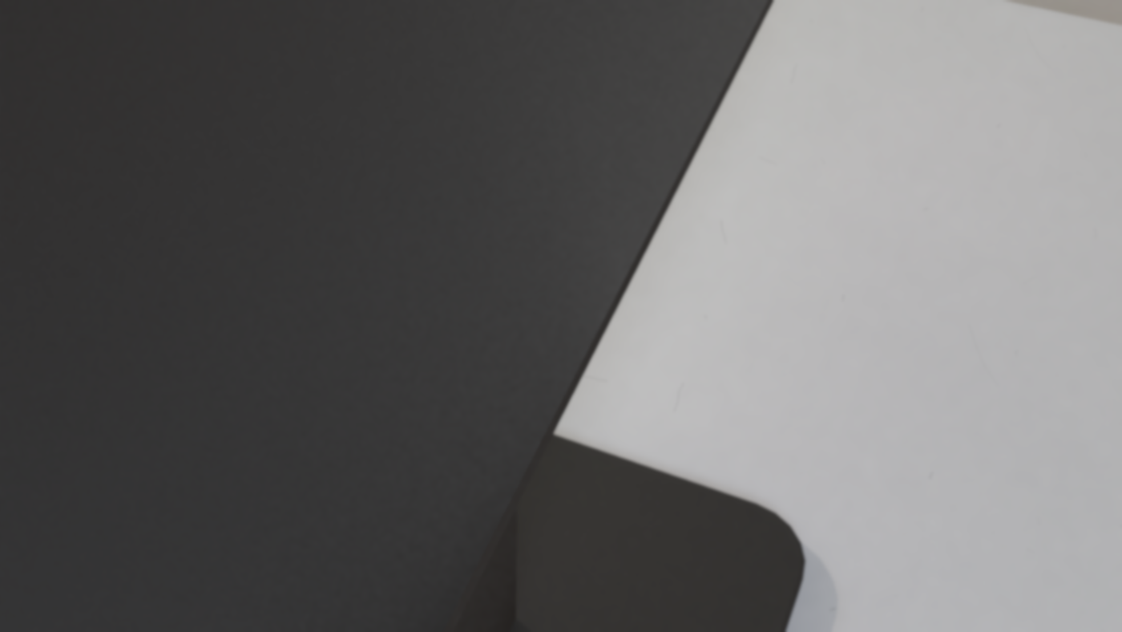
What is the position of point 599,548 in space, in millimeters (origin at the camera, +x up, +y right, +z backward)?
(-86, 14, -526)

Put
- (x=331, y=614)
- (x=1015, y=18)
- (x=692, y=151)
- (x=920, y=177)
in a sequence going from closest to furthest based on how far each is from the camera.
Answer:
(x=331, y=614)
(x=692, y=151)
(x=920, y=177)
(x=1015, y=18)

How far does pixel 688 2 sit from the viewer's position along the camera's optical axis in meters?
0.419

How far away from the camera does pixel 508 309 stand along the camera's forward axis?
335 mm

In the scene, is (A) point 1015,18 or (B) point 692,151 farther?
(A) point 1015,18

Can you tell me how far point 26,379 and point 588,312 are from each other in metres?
0.271

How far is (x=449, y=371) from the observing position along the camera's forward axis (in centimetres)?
30.5

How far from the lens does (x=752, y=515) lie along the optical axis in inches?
21.19

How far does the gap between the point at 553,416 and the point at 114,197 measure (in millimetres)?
263

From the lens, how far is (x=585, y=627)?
0.504m

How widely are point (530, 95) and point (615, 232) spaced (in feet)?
0.405

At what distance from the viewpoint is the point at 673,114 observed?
1.473 ft

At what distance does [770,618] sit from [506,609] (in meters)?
0.097

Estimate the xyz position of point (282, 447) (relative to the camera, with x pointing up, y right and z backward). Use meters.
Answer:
(-0.021, -0.045, -0.231)

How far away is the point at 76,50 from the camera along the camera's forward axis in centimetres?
14.7

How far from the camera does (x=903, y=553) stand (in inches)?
21.29

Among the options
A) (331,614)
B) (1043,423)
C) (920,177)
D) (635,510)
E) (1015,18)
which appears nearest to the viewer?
(331,614)

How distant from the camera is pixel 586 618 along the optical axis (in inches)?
19.95

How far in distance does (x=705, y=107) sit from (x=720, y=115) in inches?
8.36

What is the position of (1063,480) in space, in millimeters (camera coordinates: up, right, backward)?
(-65, 200, -565)

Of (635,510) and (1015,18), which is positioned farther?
(1015,18)

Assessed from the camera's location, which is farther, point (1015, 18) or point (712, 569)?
point (1015, 18)

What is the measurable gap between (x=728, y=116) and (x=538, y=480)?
0.246 m
